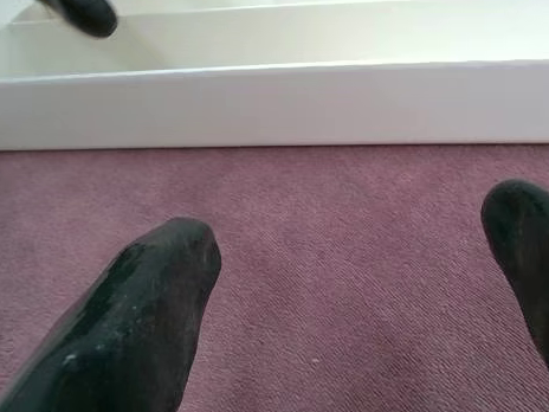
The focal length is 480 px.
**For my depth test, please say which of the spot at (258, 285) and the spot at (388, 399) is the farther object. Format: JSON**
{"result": "spot at (258, 285)"}

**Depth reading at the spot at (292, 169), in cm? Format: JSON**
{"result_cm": 21.7}

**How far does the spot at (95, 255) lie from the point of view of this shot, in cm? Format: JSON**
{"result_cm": 19.3}

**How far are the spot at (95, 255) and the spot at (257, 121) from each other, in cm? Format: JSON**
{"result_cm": 8.5}

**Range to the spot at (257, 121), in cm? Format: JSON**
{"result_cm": 20.9}

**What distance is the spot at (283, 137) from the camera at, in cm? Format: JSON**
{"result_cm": 21.6}

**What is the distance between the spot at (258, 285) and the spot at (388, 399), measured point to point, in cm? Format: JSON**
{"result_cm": 5.8}

